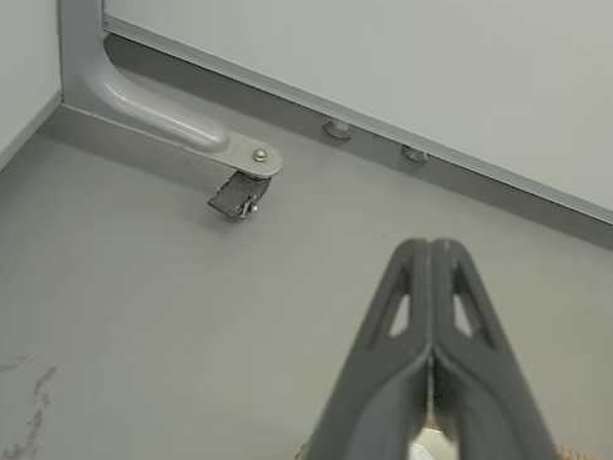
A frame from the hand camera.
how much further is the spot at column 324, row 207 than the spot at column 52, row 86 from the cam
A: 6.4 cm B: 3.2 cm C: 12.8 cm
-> C
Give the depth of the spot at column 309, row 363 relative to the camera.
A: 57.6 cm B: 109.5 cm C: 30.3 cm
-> A
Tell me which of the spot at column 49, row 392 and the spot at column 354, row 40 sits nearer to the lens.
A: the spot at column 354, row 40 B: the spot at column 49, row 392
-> B
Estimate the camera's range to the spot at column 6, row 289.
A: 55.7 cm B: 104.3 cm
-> A
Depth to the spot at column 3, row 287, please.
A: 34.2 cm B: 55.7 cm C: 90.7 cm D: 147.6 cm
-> B
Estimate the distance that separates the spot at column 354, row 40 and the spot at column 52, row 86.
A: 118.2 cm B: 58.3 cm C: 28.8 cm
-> C
